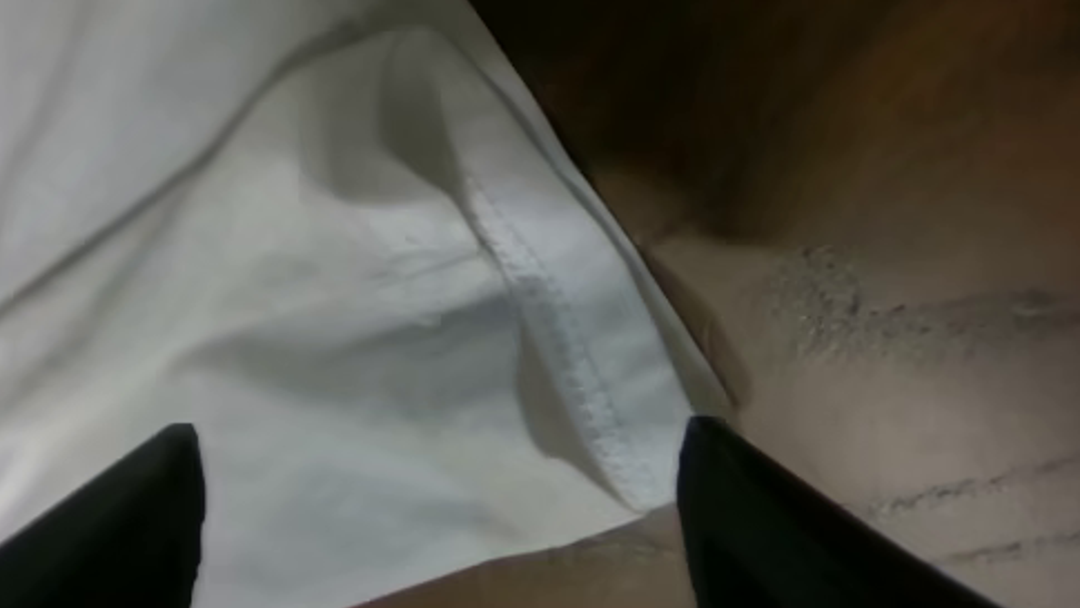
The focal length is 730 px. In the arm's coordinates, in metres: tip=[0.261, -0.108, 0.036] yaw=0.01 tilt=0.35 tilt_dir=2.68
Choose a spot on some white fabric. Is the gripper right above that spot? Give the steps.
White fabric: pixel (156, 183)
Spot straight below the gripper: (515, 330)
Offset right in the image ≈ -0.082 m
Offset up in the image ≈ 0.024 m
Image right, in the arm's axes = (cos(yaw), sin(yaw)) = (cos(0.01), sin(0.01)) = (1.000, 0.010)
Image up, in the arm's axes = (-sin(yaw), cos(yaw)) = (-0.010, 1.000)
Move = offset right · image right + offset up · image up = -0.082 · (1.000, 0.010) + 0.024 · (-0.010, 1.000) = (-0.082, 0.023) m
Target = tip + move = (0.261, -0.108) + (-0.082, 0.023) = (0.179, -0.085) m
Length of the move = √((-0.082)² + 0.023²) = 0.085 m
Lined up (within 0.02 m)? 0.085 ≥ 0.02, so no
